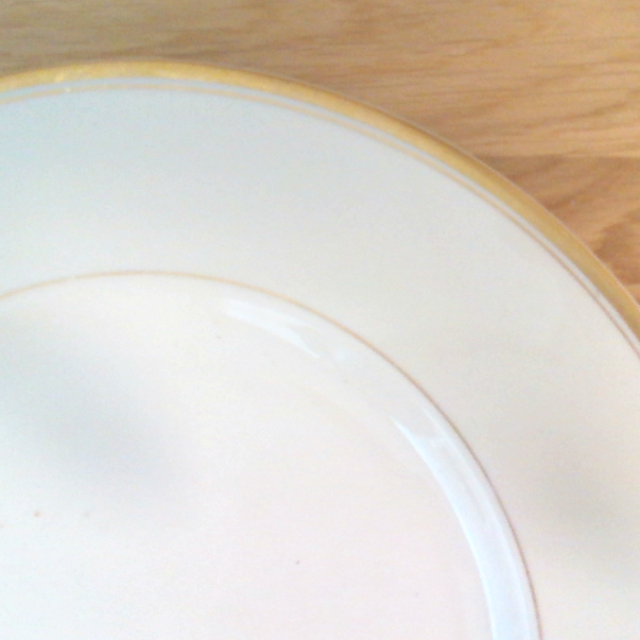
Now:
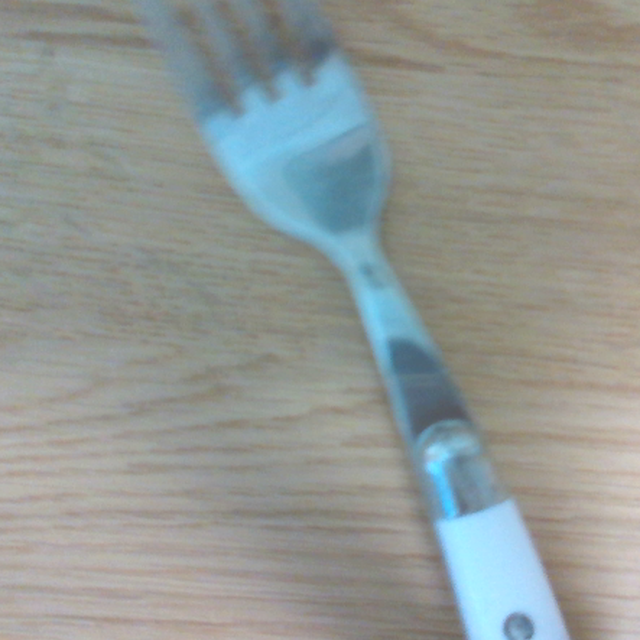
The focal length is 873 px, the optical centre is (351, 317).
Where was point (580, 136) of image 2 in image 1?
out of view
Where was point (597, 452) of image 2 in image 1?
out of view
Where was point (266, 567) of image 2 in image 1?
out of view
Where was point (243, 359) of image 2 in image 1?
out of view
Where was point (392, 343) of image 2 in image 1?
out of view
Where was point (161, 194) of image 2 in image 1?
out of view
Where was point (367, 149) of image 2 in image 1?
out of view
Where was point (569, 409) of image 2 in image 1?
out of view
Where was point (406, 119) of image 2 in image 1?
out of view
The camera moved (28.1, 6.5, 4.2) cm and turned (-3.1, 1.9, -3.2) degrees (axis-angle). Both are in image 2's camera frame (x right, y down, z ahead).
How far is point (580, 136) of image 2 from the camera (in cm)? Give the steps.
In image 1: out of view, so can't triangulate
Depth by eye ≈ 14.9 cm
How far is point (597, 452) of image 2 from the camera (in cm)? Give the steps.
In image 1: out of view, so can't triangulate
Depth by eye ≈ 14.9 cm
